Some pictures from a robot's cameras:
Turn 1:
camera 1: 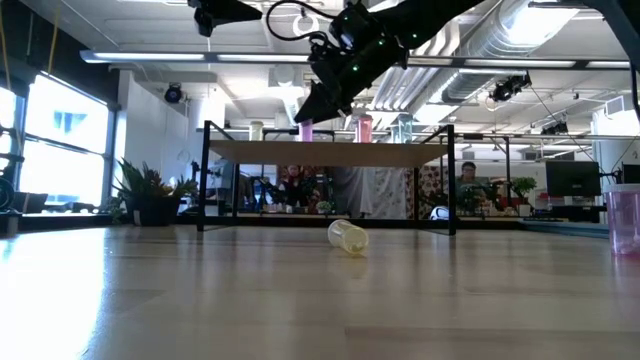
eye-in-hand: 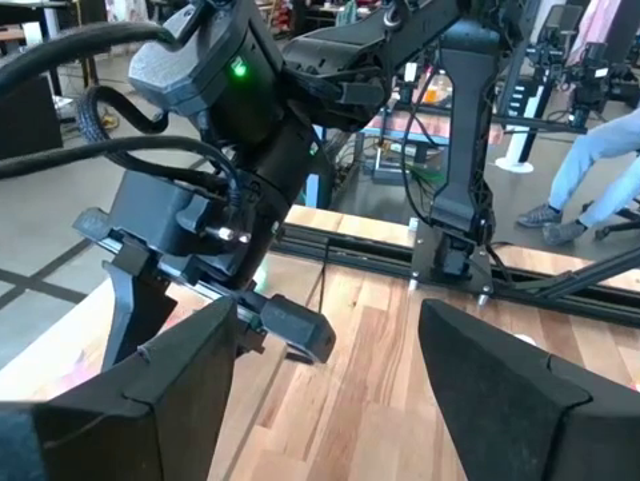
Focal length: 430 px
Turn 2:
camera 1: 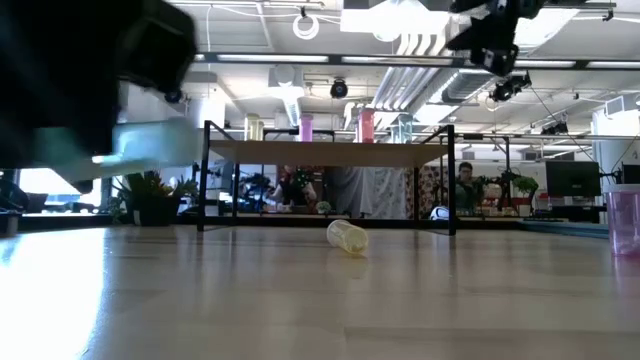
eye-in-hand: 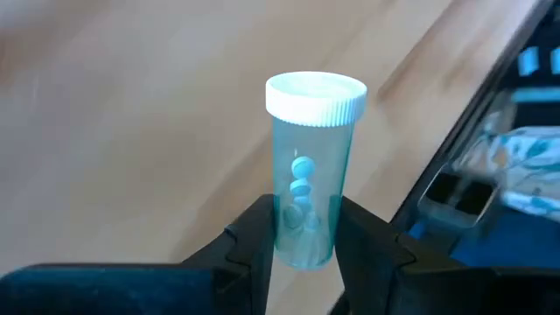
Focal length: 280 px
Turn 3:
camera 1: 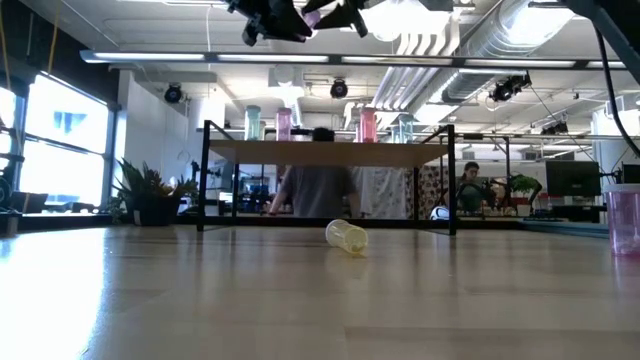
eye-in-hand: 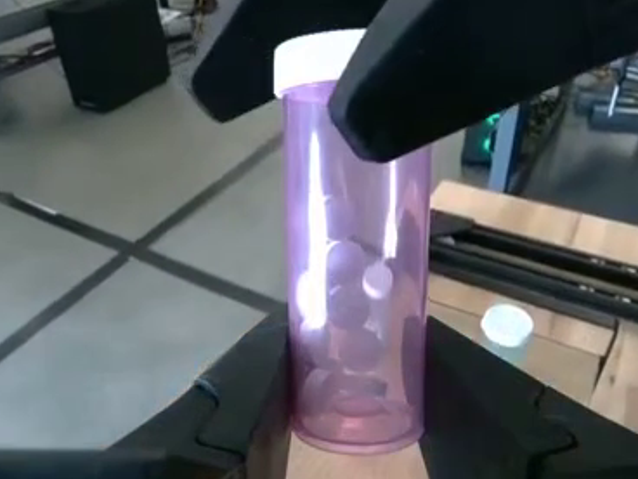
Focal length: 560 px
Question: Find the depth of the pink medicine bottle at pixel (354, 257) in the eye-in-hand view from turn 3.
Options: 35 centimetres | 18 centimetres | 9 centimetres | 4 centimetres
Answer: 9 centimetres

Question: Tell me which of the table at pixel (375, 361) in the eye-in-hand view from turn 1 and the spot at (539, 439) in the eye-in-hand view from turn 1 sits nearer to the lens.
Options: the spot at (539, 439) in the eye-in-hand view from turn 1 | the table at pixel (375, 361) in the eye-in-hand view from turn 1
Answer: the spot at (539, 439) in the eye-in-hand view from turn 1

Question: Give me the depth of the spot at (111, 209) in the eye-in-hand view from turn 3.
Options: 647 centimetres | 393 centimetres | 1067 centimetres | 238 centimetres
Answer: 238 centimetres

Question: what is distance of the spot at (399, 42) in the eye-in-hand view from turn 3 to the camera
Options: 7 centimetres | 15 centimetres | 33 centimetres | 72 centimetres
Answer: 7 centimetres

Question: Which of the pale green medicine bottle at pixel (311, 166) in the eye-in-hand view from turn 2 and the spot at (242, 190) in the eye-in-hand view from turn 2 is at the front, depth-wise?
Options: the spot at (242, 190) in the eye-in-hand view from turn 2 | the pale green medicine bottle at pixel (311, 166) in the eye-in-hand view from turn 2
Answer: the pale green medicine bottle at pixel (311, 166) in the eye-in-hand view from turn 2

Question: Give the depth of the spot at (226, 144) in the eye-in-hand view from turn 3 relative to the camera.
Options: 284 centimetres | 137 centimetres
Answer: 284 centimetres

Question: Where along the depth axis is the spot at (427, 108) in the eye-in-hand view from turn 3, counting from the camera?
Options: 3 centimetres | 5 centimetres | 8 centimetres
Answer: 8 centimetres

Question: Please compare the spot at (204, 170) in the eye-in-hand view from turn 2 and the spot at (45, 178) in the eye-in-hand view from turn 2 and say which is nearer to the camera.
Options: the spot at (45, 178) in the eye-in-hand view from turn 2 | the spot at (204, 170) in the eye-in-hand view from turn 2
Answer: the spot at (45, 178) in the eye-in-hand view from turn 2

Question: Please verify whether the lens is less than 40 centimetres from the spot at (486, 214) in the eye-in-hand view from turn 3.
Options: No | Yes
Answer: No

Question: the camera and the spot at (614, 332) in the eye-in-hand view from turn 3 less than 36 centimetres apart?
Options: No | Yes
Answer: No

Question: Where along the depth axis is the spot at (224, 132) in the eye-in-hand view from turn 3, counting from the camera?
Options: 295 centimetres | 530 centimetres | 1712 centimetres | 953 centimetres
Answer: 295 centimetres

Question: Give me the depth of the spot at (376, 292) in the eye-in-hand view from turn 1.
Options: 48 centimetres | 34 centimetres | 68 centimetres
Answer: 68 centimetres

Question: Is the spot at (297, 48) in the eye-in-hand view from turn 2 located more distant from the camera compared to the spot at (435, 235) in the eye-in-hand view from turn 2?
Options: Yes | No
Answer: No

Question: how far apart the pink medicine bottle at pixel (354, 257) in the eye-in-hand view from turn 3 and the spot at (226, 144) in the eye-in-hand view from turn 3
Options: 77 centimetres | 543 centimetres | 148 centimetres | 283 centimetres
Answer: 283 centimetres

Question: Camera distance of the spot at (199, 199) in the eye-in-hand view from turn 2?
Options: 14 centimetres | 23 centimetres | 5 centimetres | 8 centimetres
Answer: 14 centimetres

